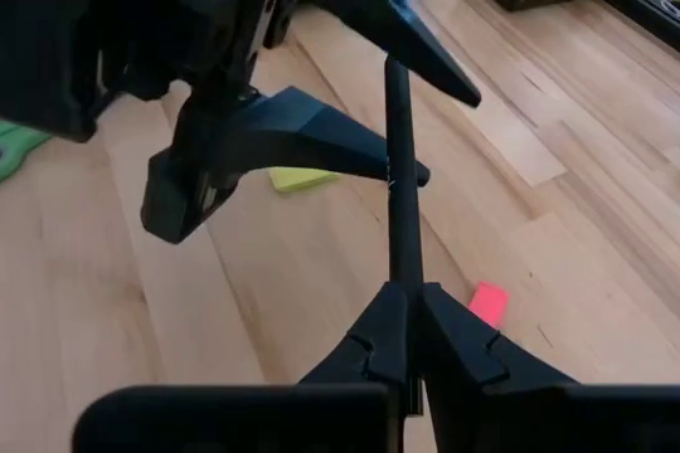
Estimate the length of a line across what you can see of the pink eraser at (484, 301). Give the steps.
Physical size ≈ 2.0 cm
Edges: (474, 297), (503, 310)
Apparent size = √((503 − 474)² + (310 − 297)²) = 32 px
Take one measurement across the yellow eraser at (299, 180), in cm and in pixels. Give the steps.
Physical size ≈ 4.2 cm
Edges: (271, 180), (330, 180)
Apparent size = 330 − 271 = 59 px
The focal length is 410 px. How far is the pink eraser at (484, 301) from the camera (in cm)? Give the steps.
Depth = focal length × physical size / apparent size = 410 × 2.0 / 32 = 25.6 cm
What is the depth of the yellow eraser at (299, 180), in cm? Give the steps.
Depth = focal length × physical size / apparent size = 410 × 4.2 / 59 = 29.2 cm
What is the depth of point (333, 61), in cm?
38.3
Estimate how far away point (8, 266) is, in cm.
24.3
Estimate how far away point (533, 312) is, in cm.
25.9
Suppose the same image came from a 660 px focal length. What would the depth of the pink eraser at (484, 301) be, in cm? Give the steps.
Depth = focal length × physical size / apparent size = 660 × 2.0 / 32 = 41.2 cm
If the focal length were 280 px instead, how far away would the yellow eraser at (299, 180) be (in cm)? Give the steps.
Depth = focal length × physical size / apparent size = 280 × 4.2 / 59 = 19.9 cm
